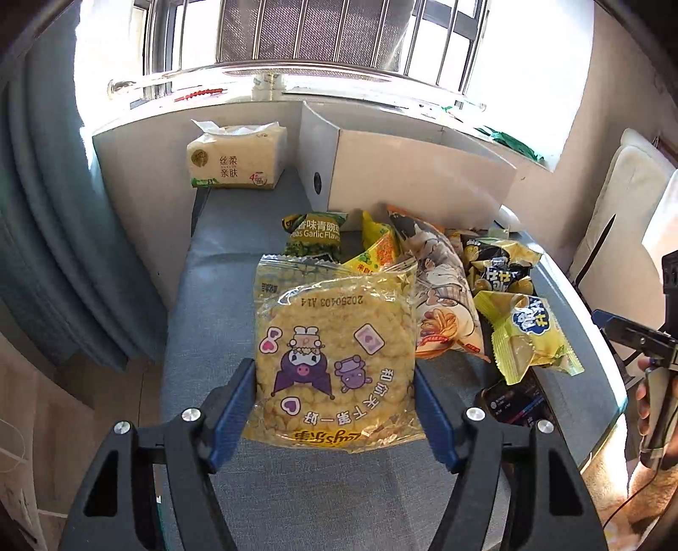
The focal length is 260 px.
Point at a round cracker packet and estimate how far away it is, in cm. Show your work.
Location: (335, 343)
Edges: (256, 363), (414, 355)
Apparent span = √((414 - 256)² + (363 - 355)²) = 158 px
Actual span ≈ 6.9 cm
Depth = focal length × actual span / apparent span = 260 × 6.9 / 158 = 11.4 cm
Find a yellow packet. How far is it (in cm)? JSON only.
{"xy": [528, 335], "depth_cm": 16.5}
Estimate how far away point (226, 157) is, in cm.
29.9
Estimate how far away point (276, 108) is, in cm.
35.1
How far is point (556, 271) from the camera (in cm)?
34.1
